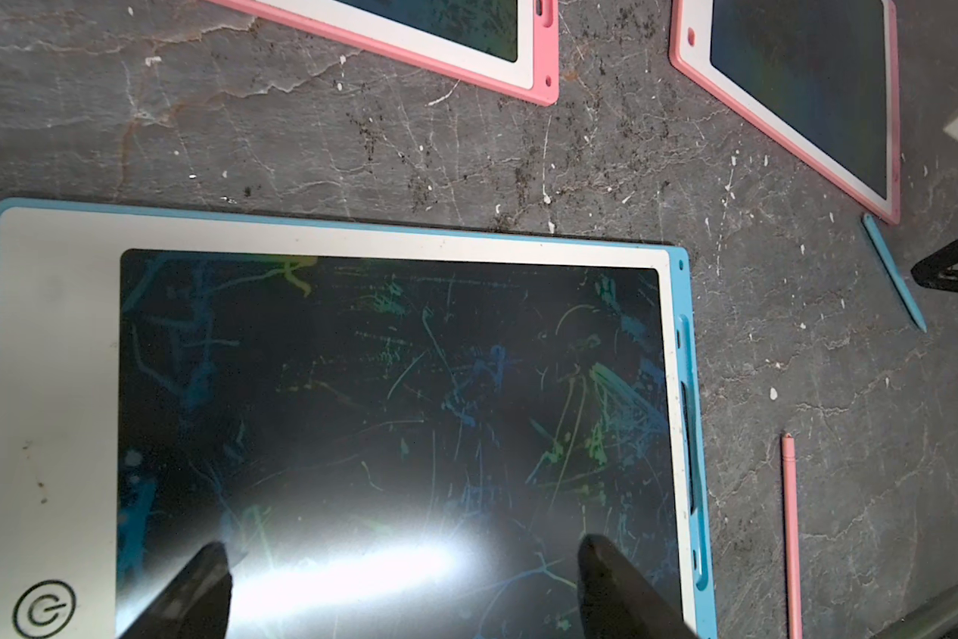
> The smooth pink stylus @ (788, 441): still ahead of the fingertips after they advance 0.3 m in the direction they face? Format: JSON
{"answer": false}
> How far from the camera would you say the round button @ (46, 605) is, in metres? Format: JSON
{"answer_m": 0.127}
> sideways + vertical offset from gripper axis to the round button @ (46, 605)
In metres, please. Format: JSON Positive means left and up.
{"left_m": 0.090, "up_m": -0.035}
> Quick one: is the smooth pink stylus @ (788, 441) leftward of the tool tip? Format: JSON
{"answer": false}
